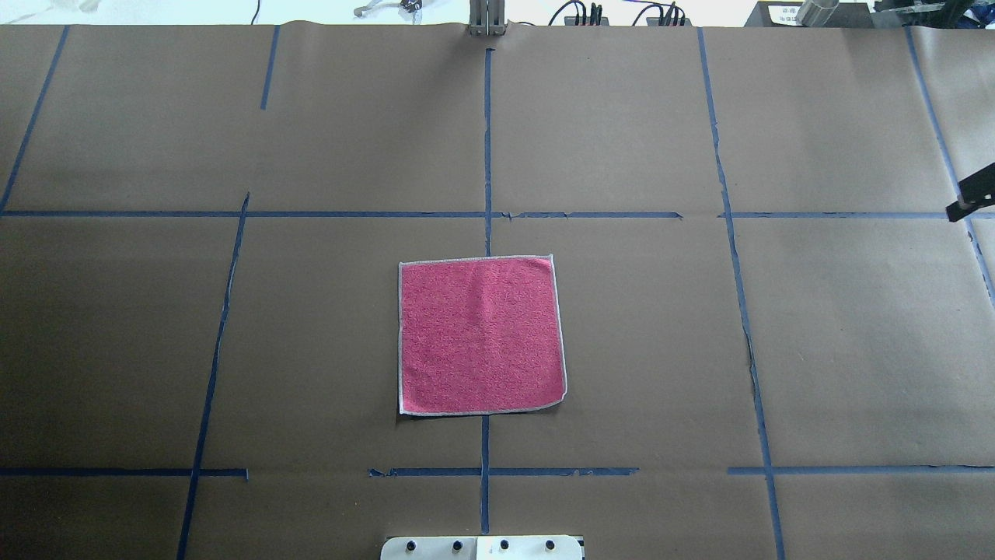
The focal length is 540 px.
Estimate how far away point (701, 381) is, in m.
0.802
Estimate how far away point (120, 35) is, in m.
1.024
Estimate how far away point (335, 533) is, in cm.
72.5
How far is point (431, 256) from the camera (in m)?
0.869
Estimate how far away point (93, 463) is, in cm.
75.6
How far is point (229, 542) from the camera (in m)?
0.718
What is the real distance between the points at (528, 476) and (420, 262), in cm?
35.8
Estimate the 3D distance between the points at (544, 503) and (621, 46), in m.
0.815
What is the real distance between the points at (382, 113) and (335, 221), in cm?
22.2
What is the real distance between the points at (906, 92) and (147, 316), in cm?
134.7
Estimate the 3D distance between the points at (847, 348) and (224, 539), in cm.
92.9
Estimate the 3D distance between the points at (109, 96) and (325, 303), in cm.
57.8
